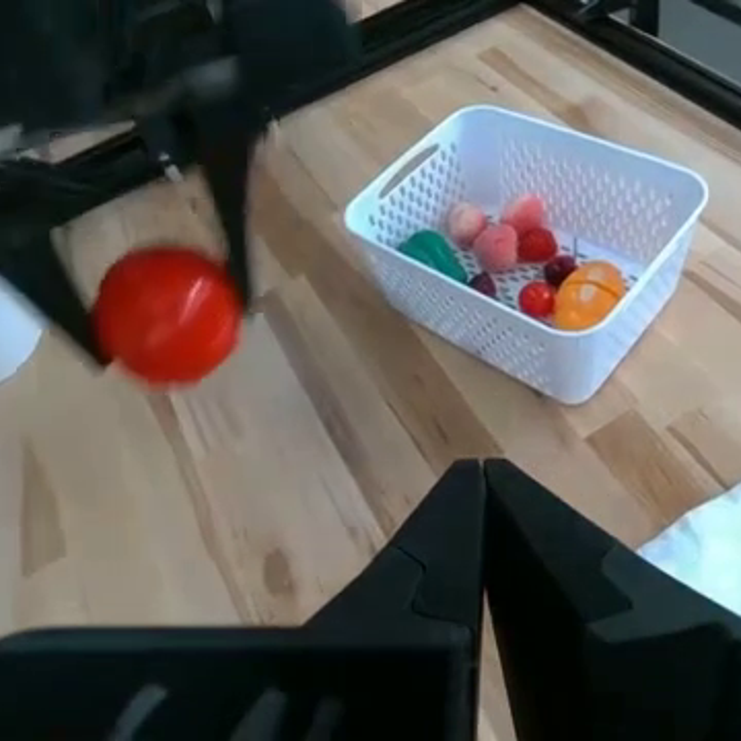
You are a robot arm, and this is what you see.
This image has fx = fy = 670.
Hooking the red ball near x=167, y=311 and towing it leftward across the picture would take it which way, toward the centre or away from the centre?
Answer:
away from the centre
Which side, right or left, should the arm veer to deliberately nudge the red ball?
Answer:
left
